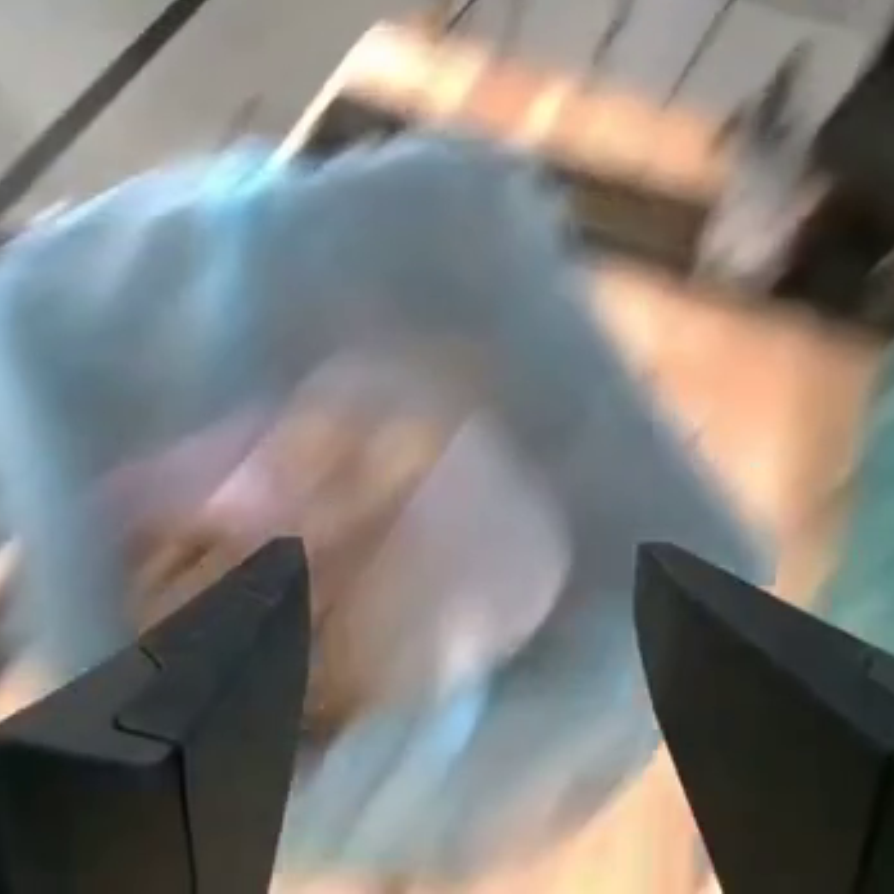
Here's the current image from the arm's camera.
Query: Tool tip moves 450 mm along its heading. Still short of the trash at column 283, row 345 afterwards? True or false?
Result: False
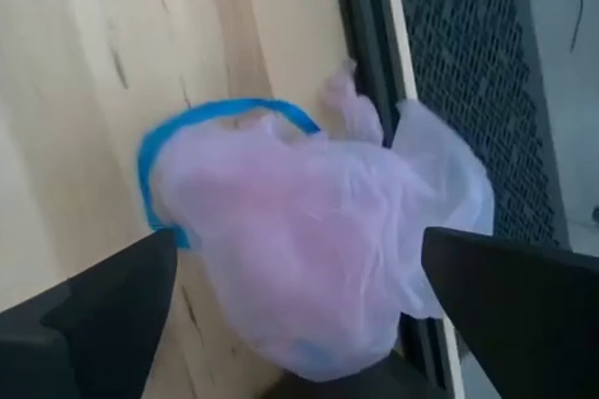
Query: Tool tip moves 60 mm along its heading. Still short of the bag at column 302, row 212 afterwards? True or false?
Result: True
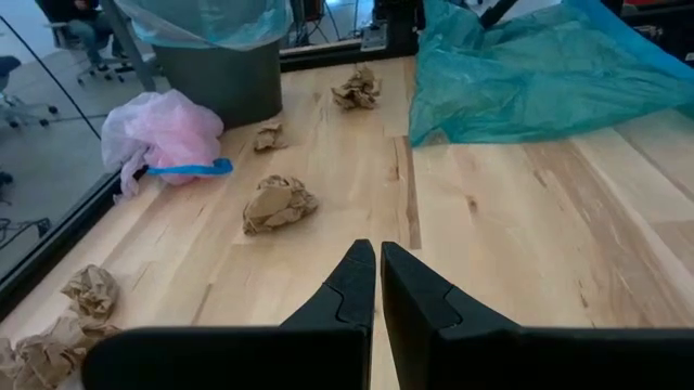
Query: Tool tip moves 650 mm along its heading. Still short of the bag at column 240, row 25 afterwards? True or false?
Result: False
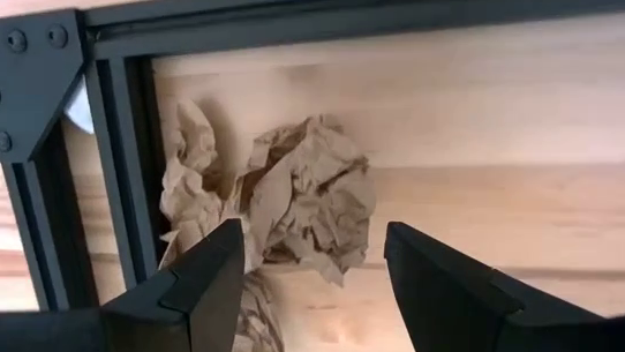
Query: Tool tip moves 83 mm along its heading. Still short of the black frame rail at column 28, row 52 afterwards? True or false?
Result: False
